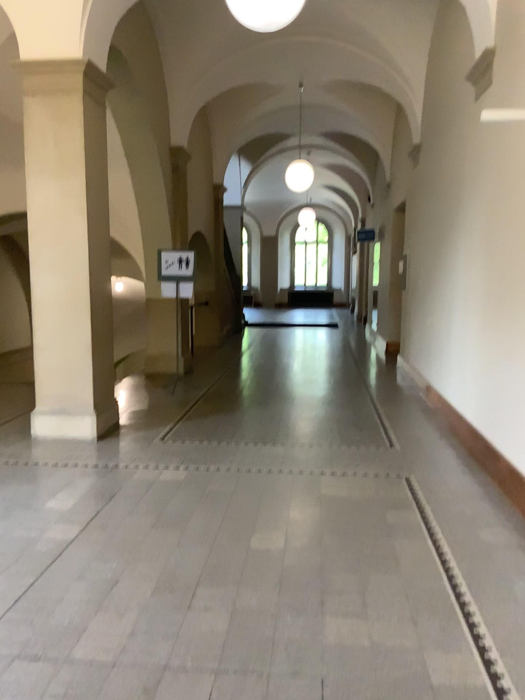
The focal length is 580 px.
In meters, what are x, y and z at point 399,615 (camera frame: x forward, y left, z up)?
(2.70, -0.64, -1.27)

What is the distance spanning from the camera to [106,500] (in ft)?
13.4

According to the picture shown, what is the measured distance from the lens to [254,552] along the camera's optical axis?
10.9 ft

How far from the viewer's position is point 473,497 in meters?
4.15

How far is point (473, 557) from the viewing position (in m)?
3.28

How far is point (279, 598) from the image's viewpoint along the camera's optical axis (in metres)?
2.83

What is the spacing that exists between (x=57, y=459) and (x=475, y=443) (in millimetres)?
3442

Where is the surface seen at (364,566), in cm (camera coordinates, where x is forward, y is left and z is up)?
(318, -56, -122)

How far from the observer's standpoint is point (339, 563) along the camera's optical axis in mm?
3203

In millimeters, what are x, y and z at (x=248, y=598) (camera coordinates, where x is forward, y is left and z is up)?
(2828, 61, -1247)

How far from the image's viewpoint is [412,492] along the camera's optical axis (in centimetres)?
429

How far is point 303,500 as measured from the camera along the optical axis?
13.5 ft

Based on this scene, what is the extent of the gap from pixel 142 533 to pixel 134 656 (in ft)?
3.92

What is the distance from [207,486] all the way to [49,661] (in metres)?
2.10

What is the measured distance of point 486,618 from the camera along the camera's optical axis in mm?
2693
